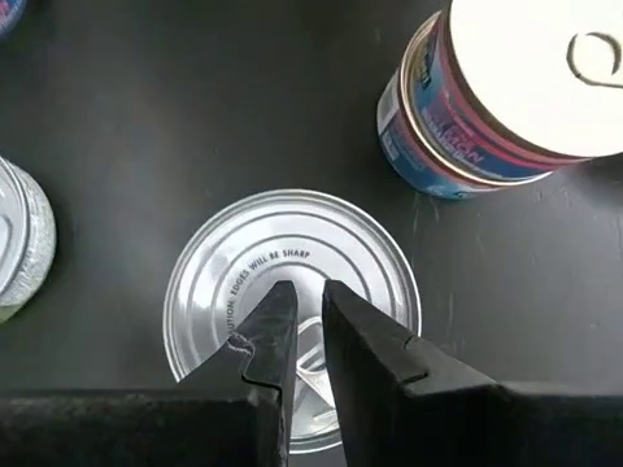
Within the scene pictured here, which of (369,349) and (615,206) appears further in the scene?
(615,206)

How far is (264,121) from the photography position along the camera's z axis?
0.218m

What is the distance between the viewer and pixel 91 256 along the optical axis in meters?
0.193

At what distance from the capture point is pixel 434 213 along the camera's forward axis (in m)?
0.226

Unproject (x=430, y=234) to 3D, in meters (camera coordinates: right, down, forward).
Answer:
(0.061, 0.000, 0.224)

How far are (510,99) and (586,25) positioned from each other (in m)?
0.046

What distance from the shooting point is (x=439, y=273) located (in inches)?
8.73

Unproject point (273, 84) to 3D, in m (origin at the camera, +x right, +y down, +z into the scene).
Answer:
(-0.021, -0.079, 0.222)

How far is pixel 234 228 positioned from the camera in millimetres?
143

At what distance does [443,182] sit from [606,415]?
0.176 metres

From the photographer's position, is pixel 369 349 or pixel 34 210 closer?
pixel 369 349

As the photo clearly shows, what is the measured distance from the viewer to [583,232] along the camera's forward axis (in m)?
0.239

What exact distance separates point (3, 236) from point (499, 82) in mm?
198

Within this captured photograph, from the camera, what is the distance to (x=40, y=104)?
19.9 centimetres

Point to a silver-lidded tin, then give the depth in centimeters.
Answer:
(253, 274), 14.2 centimeters

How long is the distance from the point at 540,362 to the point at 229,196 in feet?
0.590

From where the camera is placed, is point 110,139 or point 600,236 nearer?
point 110,139

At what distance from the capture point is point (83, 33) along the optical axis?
209 millimetres
